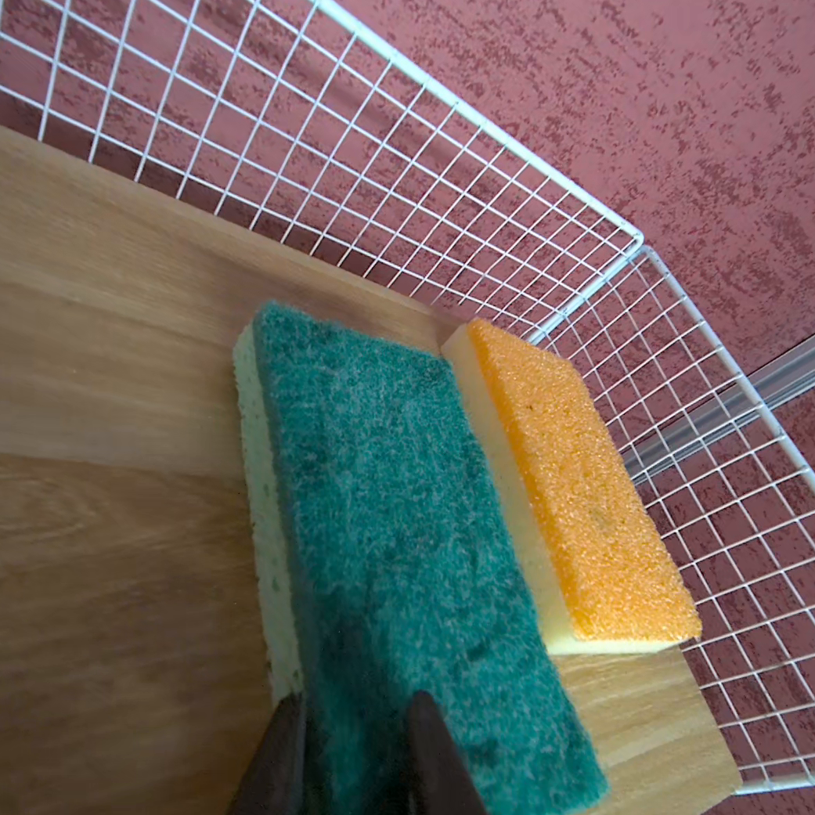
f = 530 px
are your jaws left of the orange-topped sponge at <614, 604>? Reply YES or NO.
YES.

Quick one: is the gripper right or left of the dark green sponge at <411, 604> in the frame?
left

Is the dark green sponge at <411, 604> closer to the camera or farther from it than the orange-topped sponge at <614, 604>?
closer

